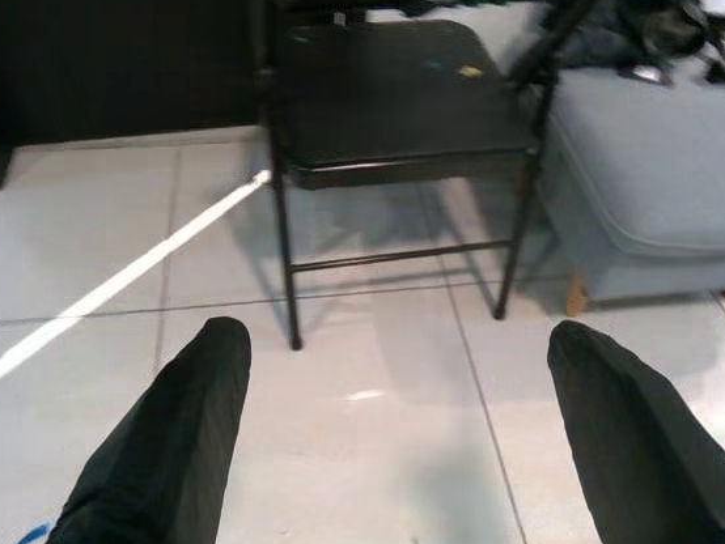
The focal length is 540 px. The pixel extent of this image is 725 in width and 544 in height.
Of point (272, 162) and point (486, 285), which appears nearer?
point (272, 162)

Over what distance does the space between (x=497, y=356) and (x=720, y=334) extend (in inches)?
18.06

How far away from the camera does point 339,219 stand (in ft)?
3.830

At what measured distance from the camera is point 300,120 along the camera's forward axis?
0.766 m

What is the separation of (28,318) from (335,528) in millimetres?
665

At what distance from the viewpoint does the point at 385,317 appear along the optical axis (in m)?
1.017

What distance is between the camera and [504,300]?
1002mm

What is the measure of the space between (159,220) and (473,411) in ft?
2.446

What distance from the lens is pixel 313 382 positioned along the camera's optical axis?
3.026 feet

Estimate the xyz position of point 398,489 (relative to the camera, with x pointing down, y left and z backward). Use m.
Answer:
(0.338, -0.055, -0.825)

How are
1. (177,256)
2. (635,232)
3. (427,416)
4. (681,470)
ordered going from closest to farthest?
1. (681,470)
2. (635,232)
3. (427,416)
4. (177,256)

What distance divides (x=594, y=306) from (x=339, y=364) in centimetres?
52.4

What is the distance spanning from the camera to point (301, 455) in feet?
2.773

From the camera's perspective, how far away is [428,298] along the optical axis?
105.1 cm

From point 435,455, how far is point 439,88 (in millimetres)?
586

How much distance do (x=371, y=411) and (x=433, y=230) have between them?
44.4cm

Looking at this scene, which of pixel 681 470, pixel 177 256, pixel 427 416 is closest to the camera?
pixel 681 470

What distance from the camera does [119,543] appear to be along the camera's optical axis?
0.091 metres

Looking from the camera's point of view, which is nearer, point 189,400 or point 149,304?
point 189,400

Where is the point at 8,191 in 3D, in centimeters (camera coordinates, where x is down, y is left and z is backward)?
(-17.5, 77.0, -116.0)

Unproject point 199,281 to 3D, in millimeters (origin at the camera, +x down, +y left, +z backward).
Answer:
(20, 317, -1039)

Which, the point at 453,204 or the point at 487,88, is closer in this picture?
the point at 487,88

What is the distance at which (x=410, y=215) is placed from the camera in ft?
3.907
